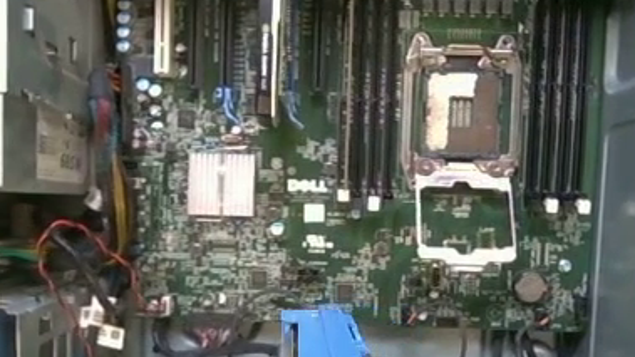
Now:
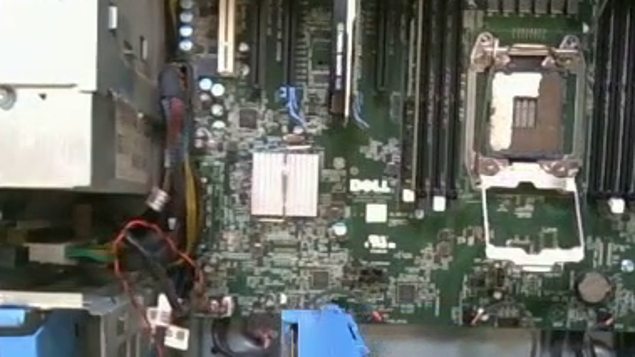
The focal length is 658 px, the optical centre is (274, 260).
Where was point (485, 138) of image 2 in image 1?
[421, 138]
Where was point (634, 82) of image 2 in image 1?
[569, 83]
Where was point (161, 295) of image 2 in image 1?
[93, 295]
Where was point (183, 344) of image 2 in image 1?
[118, 343]
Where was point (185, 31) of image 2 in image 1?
[122, 31]
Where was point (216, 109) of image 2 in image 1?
[155, 110]
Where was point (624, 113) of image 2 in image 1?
[559, 113]
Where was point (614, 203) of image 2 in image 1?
[548, 203]
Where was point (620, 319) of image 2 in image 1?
[558, 318]
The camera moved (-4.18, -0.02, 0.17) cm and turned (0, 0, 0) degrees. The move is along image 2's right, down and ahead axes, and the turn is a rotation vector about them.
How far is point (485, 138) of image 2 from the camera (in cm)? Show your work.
In image 1: (421, 138)
Lens distortion: small
Corrected for the turn = (421, 138) rotated by (0, 0, 0) degrees = (421, 138)
Parallax in x = 421 - 485 = -64 px
Pixels from centre = 421 - 274 = 147 px
Depth = (focal length · move right - pixels from centre · move ahead) / parallax = (658 · (-4.18) - 147 · 0.17) / (-64) = (-2750.44 - 24.99) / (-64) = -2775.43 / (-64) = 43.4 cm
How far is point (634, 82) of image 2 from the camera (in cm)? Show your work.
In image 1: (569, 83)
Lens distortion: small
Corrected for the turn = (569, 83) rotated by (0, 0, 0) degrees = (569, 83)
Parallax in x = 569 - 634 = -65 px
Pixels from centre = 569 - 274 = 295 px
Depth = (focal length · move right - pixels from centre · move ahead) / parallax = (658 · (-4.18) - 295 · 0.17) / (-65) = (-2750.44 - 50.15) / (-65) = -2800.59 / (-65) = 43.1 cm
